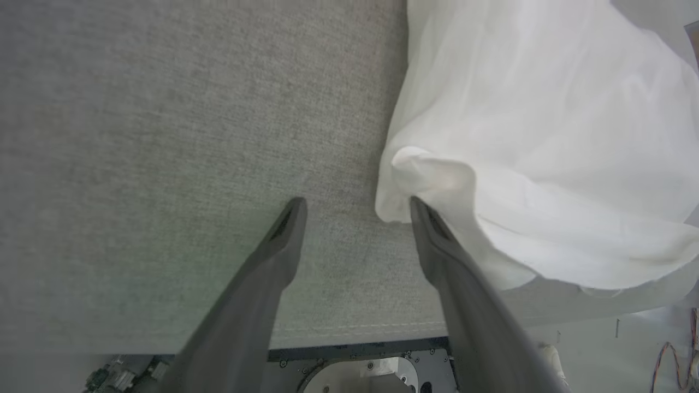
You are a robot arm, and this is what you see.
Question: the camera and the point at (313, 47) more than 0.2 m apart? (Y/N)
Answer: N.

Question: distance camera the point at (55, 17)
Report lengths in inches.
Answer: Roughly 2.9 in.

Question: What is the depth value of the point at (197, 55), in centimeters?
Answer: Roughly 9.2 cm.

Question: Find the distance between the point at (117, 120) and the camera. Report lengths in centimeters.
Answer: Roughly 8.3 cm.

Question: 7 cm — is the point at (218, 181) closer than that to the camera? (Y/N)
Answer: N.

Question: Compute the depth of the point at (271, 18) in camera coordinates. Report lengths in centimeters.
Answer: Roughly 10.1 cm.

